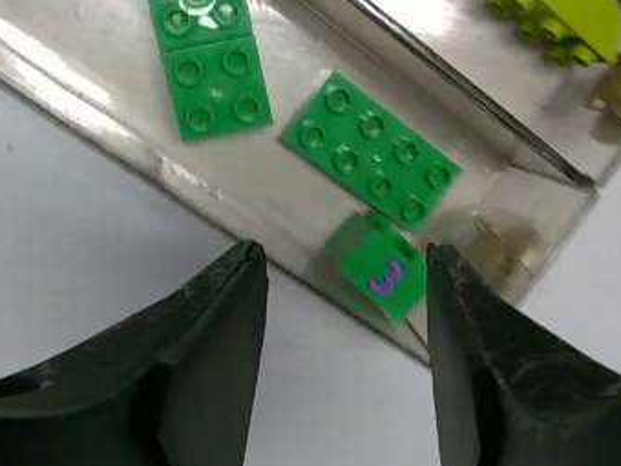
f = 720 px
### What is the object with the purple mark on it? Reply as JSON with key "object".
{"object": "green toy brick"}

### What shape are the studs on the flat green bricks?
Round, like short cylinders

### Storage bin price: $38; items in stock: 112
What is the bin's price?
The storage bin costs $38.

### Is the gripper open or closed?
The gripper is open.

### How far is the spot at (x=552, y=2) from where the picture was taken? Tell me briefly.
Close to 23.9 cm.

